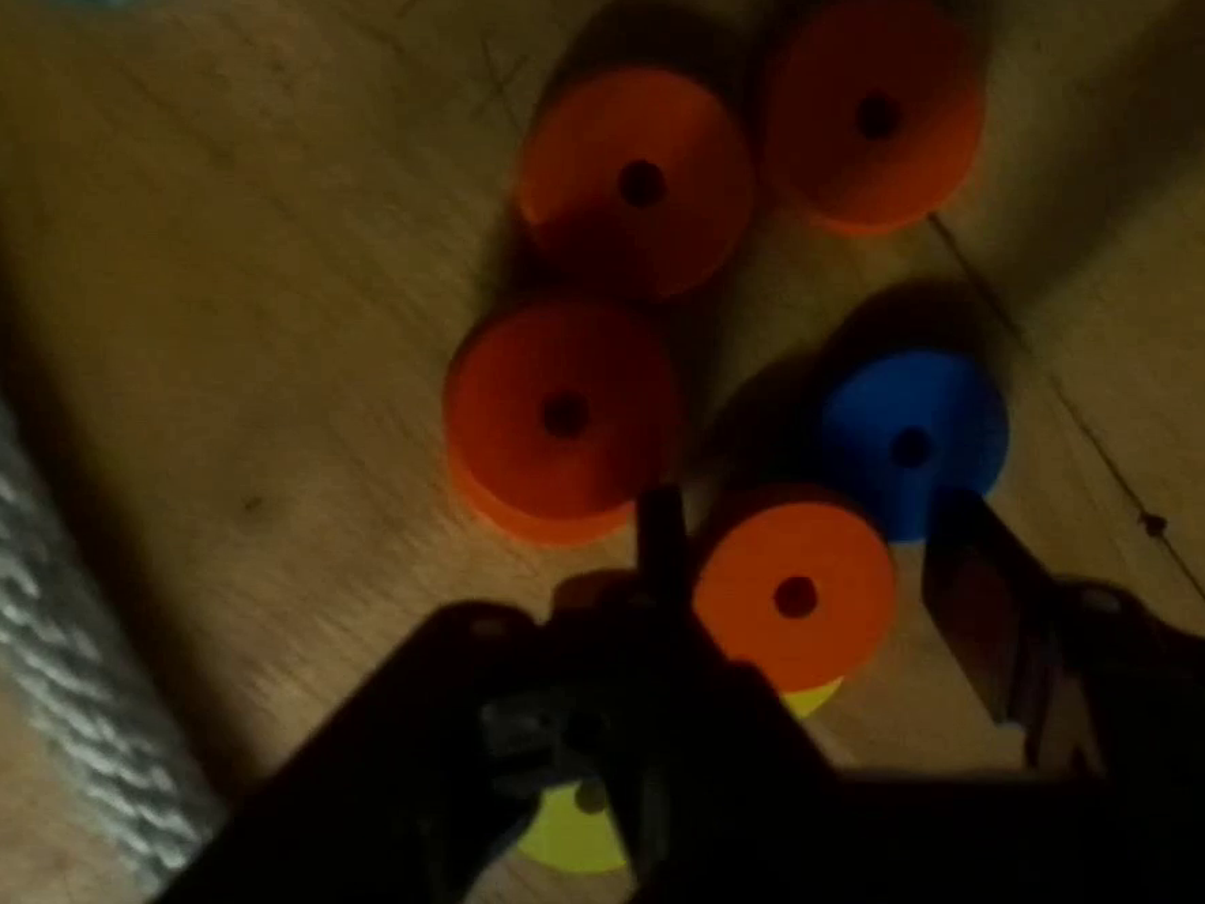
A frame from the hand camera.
Is the blue disc at pixel (914, 418) neither left of the centre nor in the exact middle of the photo? yes
If the robot shifts sideways to the camera's right, does it go toward or away from the orange circle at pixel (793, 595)? toward
Moving a pointer rightward across the image, is the orange disc at pixel (635, 173) reached after the blue disc at pixel (914, 418)? no
Which side of centre, right or left, is the only one the orange circle is absent from? left
